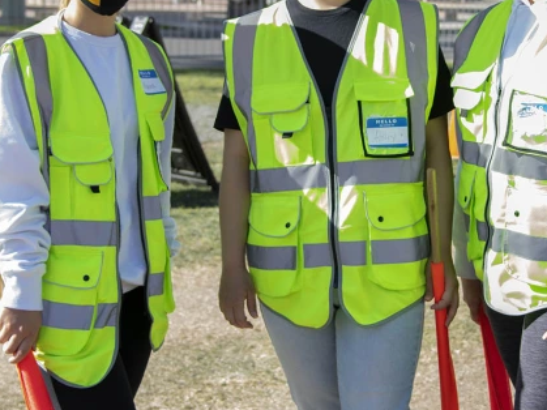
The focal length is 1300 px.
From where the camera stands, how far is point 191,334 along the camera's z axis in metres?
6.26

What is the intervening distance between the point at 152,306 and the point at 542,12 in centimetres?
125

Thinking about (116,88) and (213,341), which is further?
(213,341)

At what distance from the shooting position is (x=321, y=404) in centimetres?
345

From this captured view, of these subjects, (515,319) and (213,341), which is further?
(213,341)

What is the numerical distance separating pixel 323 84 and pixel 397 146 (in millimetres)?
248

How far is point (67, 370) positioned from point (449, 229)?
105 centimetres

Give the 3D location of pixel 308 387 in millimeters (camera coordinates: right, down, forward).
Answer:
(94, 481, 3432)

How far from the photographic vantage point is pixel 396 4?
132 inches

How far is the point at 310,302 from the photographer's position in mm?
3310

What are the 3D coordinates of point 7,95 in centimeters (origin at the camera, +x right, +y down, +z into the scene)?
(-64, -26, 318)

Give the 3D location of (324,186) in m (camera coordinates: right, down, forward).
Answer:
(0.13, -0.05, 3.31)

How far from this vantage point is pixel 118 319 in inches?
132

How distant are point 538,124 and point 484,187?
255mm

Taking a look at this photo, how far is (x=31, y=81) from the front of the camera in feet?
10.5

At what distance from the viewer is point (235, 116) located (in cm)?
344

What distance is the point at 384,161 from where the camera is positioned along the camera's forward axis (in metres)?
3.29

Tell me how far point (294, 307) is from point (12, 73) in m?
0.91

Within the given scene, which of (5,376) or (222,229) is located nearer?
(222,229)

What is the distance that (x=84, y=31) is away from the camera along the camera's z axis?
3.37 metres

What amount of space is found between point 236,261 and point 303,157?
1.15 ft
